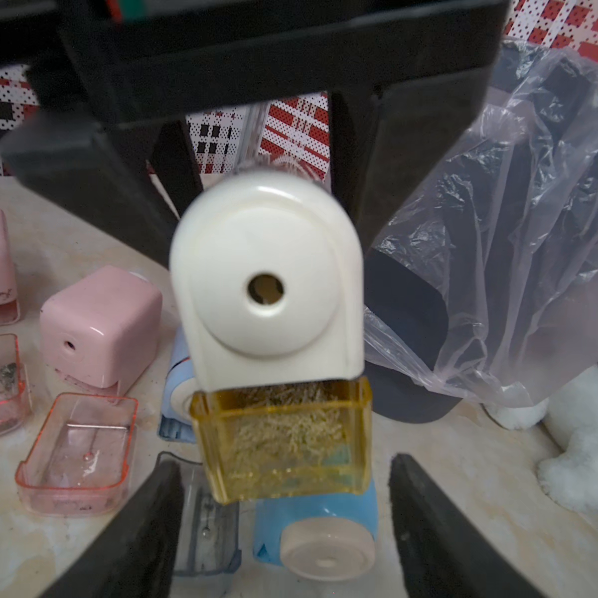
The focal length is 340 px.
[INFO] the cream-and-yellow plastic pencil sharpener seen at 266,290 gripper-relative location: 0 cm left; 5 cm up; 1 cm forward
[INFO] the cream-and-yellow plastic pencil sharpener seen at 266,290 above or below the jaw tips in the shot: above
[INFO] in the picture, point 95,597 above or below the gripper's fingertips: below
